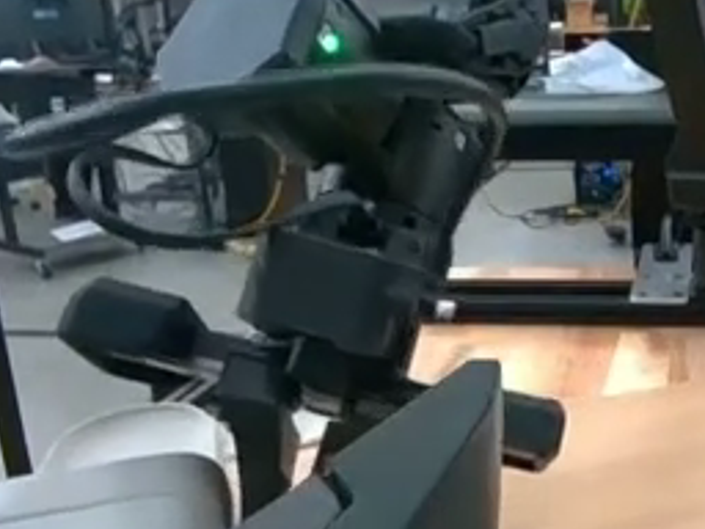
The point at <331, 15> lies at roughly 0.315m from the camera.
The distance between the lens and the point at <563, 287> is 0.743m.
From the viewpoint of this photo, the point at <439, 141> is 0.333m away.
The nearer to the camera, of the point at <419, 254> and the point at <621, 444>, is the point at <419, 254>.
